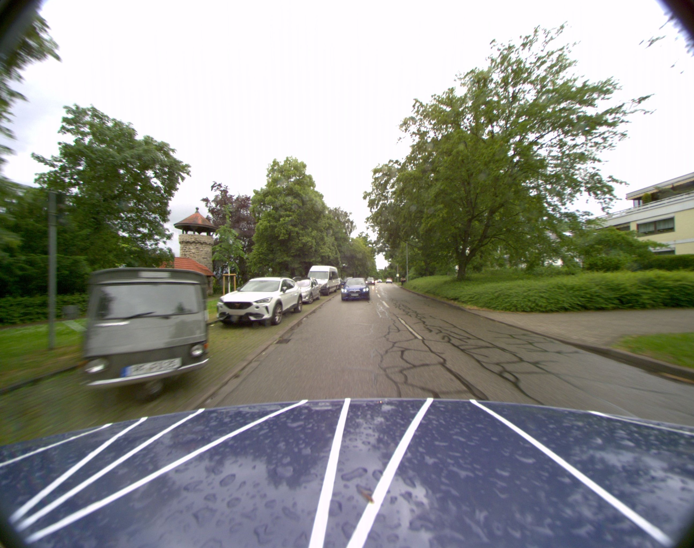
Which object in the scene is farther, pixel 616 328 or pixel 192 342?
pixel 616 328

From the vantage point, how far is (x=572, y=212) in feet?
45.4

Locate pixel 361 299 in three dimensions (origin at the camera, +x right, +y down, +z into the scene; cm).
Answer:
(94, 162, 1745)

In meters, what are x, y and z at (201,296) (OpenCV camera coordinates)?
(-2.51, 0.35, 4.17)

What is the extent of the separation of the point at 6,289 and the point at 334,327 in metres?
15.6

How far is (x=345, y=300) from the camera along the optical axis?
15400 millimetres

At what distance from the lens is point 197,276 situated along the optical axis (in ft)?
86.2

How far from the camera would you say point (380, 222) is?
17255mm

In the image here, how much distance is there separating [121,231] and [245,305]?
17.0m

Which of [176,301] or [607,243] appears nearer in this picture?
[176,301]

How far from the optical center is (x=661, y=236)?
22.1 meters

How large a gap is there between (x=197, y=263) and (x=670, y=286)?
35084mm

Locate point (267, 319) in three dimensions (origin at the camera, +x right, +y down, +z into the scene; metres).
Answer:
(-2.38, 1.27, 7.19)

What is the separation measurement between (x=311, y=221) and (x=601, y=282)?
24417 millimetres

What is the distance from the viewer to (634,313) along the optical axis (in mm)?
9254

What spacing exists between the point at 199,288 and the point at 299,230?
2379 centimetres

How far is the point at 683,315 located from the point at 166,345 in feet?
49.9

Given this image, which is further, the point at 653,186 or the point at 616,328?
the point at 653,186

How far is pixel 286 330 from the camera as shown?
7.61 meters

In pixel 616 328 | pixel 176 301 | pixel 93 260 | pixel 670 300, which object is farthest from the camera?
pixel 93 260

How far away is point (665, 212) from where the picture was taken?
21.8m

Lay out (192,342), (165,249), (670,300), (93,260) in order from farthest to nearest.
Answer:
(165,249) → (93,260) → (670,300) → (192,342)

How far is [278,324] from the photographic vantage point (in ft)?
25.6
